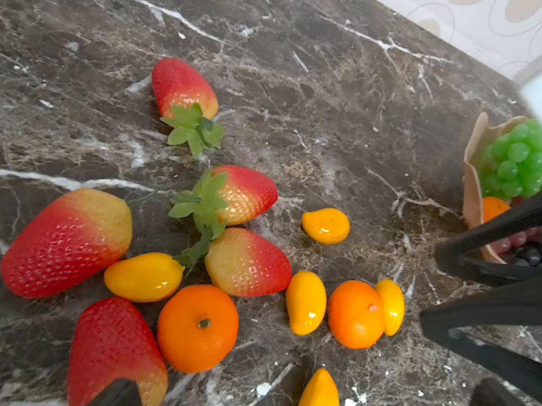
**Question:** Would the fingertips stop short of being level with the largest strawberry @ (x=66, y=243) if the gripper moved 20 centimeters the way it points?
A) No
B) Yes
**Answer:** A

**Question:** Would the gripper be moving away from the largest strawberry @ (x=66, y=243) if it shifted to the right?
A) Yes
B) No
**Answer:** A

